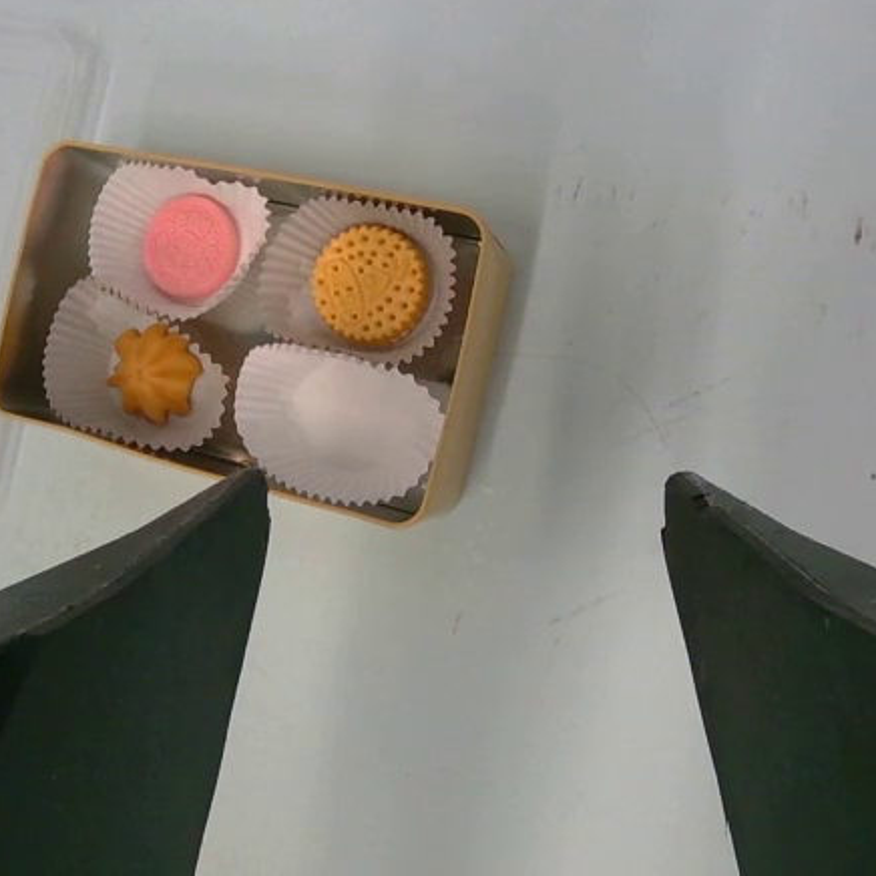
Taking the round orange cookie near (x=372, y=272) as the reference point, is the gold box near (x=69, y=213) to the right or to the left in the picture?
=> left
quick one: does the pink cookie near (x=189, y=242) move right or left to get to the round orange cookie near (x=372, y=272)?
=> right
Does the pink cookie near (x=189, y=242) measure narrower than 8.5 cm?
=> yes
